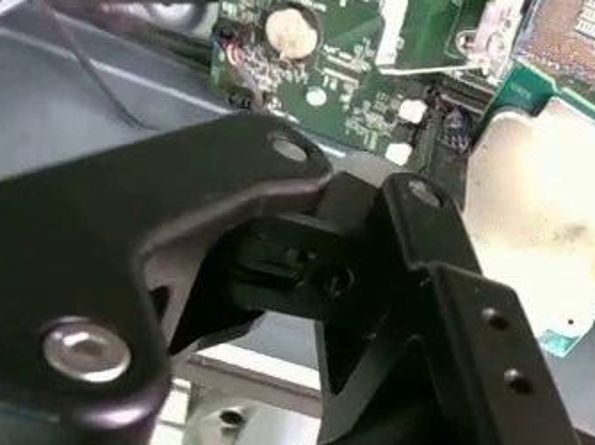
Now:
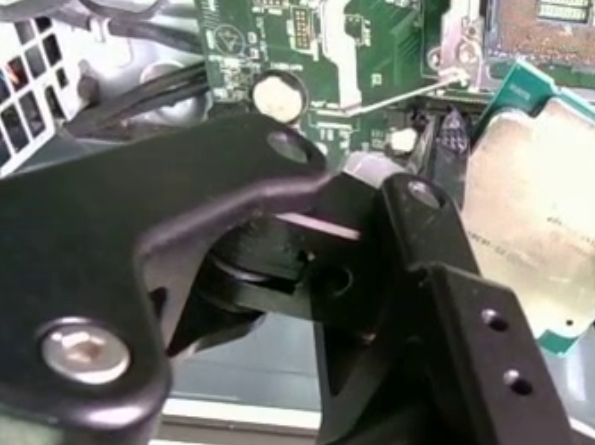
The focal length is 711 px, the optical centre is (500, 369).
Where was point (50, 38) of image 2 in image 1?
out of view
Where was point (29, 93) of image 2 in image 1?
out of view
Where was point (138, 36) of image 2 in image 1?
out of view
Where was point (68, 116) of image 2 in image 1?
out of view
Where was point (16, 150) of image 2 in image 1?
out of view
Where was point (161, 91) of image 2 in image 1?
out of view
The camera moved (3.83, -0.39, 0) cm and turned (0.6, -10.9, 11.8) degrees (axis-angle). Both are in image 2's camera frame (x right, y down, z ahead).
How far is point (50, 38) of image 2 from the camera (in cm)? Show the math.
Same point in image 1: out of view, so can't triangulate
Depth by eye ≈ 28.4 cm
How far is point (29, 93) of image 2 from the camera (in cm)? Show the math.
Same point in image 1: out of view, so can't triangulate
Depth by eye ≈ 27.5 cm
